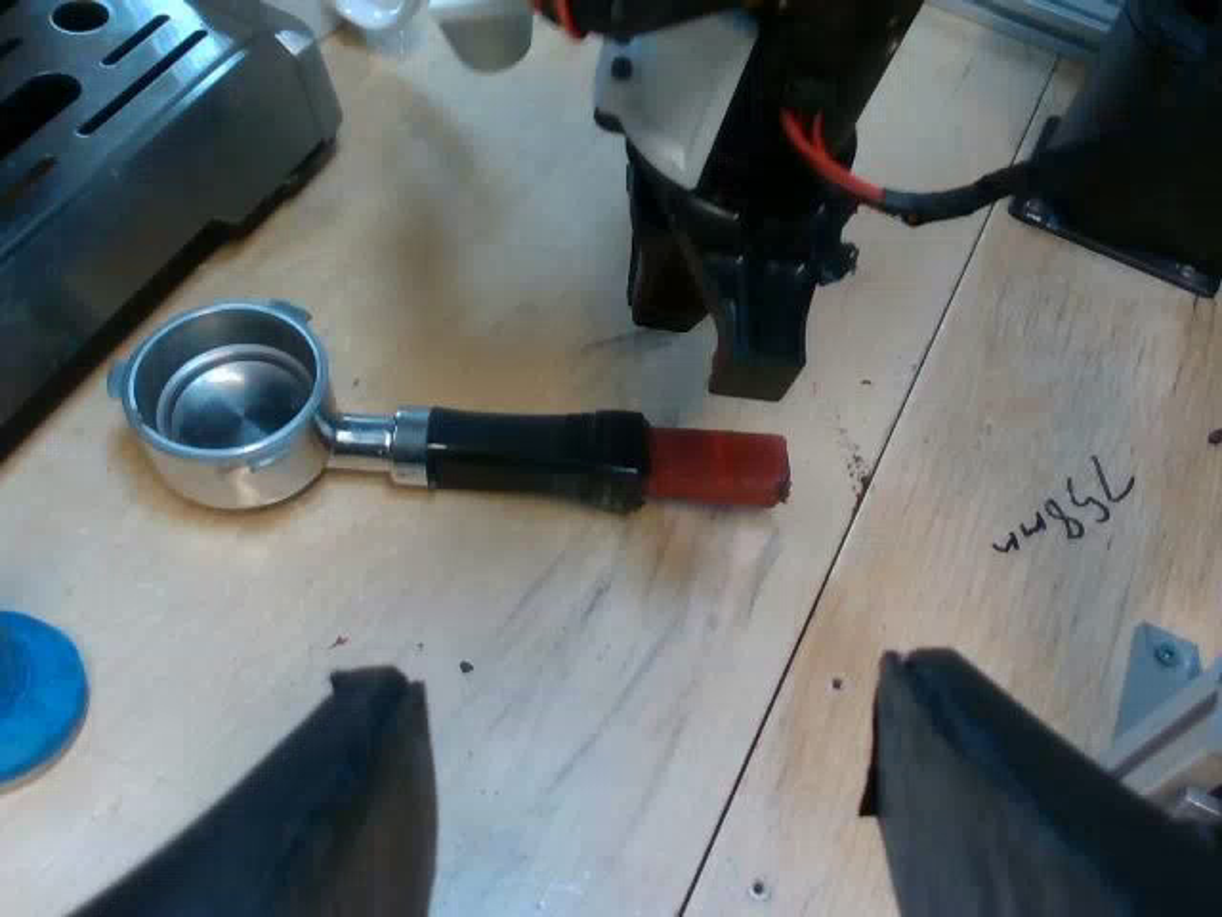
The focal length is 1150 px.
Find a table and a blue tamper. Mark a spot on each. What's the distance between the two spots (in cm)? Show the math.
Table: pixel (573, 650), depth ≈ 35.7 cm
Blue tamper: pixel (27, 700), depth ≈ 30.6 cm
Difference in the image plane ≈ 14.1 cm
Depth difference = 35.7 - 30.6 = 5.1 cm
Straight-line distance = √(difference in the image plane² + depth difference²) = √(14.1² + 5.1²) = 15.0 cm
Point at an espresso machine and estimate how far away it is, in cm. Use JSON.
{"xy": [134, 115], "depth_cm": 38.2}
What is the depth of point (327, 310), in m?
0.42
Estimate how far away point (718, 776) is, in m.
0.34
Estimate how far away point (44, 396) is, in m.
0.38
